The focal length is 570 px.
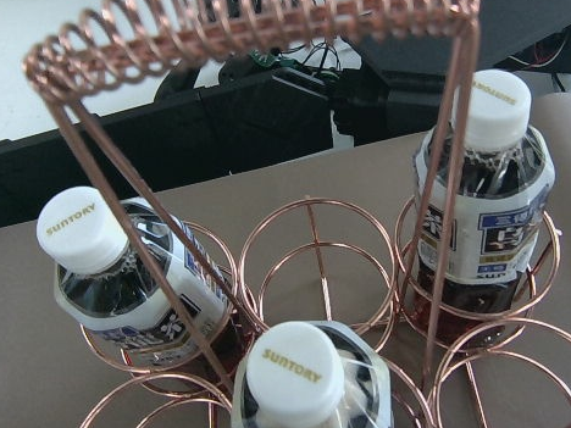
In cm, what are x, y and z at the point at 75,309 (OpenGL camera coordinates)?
(-8.8, -4.0, -24.4)

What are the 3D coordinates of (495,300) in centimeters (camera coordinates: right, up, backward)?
(11.8, -4.9, -31.3)

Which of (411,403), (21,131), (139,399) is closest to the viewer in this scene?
(411,403)

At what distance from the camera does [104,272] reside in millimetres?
234

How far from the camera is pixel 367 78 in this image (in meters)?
0.508

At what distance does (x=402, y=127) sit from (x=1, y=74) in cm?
52.1

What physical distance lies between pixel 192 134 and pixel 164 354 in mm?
245

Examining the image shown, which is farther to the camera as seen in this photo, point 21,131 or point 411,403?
point 21,131

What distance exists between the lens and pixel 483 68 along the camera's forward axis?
46.5 centimetres

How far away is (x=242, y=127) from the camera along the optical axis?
49.6 centimetres

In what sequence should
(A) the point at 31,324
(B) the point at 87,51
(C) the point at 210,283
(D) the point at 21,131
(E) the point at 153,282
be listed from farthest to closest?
(D) the point at 21,131, (A) the point at 31,324, (C) the point at 210,283, (E) the point at 153,282, (B) the point at 87,51

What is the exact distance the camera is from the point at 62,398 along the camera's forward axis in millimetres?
409

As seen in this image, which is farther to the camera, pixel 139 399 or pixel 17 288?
pixel 17 288

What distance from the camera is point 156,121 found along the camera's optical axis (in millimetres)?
466

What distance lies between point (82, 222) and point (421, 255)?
0.178m

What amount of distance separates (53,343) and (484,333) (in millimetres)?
306

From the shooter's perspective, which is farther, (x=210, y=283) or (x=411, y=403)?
(x=411, y=403)

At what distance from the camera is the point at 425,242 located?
296 mm

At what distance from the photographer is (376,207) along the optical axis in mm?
449

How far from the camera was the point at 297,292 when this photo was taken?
425 mm

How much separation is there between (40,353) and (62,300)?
21.0cm

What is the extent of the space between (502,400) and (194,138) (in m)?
0.314

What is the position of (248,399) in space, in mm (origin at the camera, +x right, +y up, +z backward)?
(-13, -64, -199)
